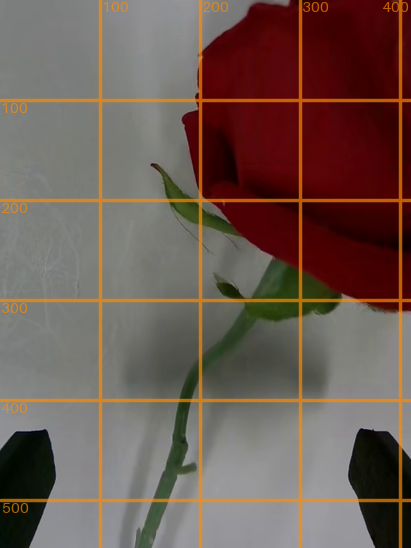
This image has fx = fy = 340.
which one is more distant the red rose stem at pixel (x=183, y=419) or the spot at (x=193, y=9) the red rose stem at pixel (x=183, y=419)
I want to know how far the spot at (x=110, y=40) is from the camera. around 10.2 cm
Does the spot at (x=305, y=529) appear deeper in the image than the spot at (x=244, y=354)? yes
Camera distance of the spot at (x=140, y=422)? around 13.6 cm
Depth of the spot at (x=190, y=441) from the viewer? around 13.8 cm
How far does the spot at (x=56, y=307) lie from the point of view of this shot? around 12.5 cm
